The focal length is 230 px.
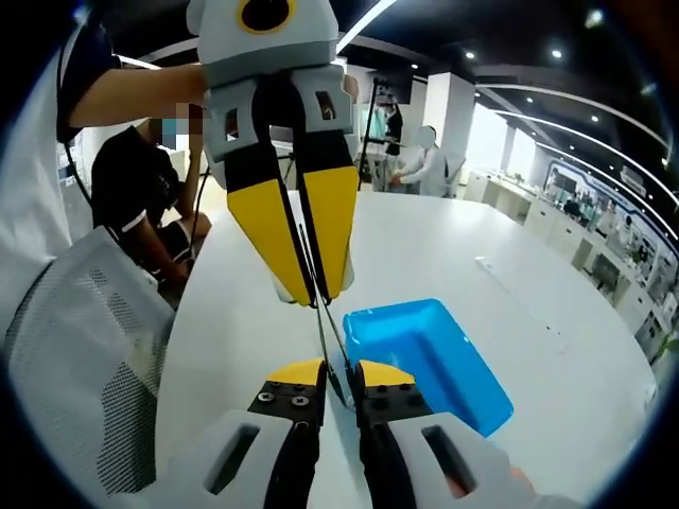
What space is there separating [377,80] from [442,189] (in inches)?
50.77

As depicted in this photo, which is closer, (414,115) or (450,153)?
(450,153)

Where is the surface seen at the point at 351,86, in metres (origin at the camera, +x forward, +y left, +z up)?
(0.112, -0.006, 0.110)

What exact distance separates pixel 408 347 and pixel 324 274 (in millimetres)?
214

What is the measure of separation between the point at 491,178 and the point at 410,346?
3.14m

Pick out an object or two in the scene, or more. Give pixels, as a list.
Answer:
- tweezers (320,312)

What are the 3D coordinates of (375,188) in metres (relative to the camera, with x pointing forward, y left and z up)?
(2.314, -0.356, 0.768)

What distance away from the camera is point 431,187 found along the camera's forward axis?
2.11 m

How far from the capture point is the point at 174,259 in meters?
0.66

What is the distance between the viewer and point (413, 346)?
247mm

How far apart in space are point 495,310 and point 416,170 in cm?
216.0

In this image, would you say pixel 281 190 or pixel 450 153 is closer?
pixel 281 190

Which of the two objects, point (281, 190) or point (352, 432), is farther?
point (352, 432)

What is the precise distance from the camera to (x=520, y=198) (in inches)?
89.82

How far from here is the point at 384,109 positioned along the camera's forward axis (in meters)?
1.58

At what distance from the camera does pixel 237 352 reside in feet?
0.71

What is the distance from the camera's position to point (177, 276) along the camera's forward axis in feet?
2.18

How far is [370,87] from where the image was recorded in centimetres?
150.0
